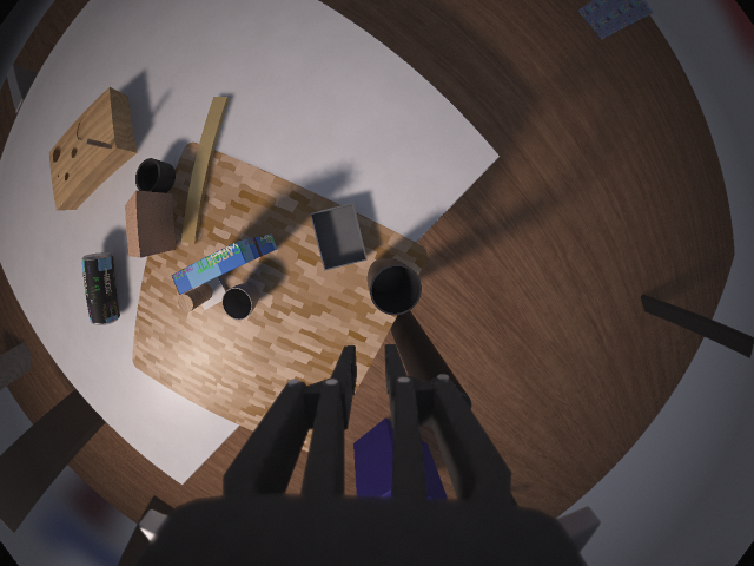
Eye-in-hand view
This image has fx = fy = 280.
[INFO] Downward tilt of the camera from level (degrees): 76
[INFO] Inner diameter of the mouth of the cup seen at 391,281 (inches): 2.2
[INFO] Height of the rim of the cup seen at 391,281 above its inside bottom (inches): 3.4
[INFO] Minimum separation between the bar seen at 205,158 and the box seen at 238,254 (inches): 1.8
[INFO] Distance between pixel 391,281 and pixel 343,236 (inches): 3.8
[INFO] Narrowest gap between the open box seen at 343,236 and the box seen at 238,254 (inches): 2.5
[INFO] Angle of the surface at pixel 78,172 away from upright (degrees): 89
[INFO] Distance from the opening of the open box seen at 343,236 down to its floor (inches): 1.0
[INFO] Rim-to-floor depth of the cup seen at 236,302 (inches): 2.0
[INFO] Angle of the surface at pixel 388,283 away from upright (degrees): 89
